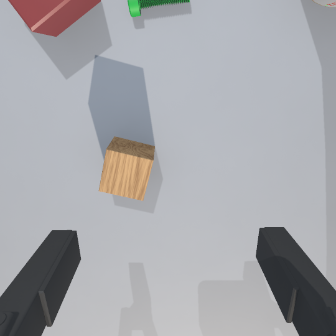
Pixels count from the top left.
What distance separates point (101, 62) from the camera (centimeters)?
20.1 cm.
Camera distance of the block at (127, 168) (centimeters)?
19.6 cm.
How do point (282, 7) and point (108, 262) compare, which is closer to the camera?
Point (282, 7).
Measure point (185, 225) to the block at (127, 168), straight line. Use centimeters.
9.6 cm.
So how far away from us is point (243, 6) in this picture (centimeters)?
18.8 cm.
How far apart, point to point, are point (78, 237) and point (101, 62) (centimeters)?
16.4 cm.
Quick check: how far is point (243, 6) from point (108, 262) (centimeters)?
25.5 cm.
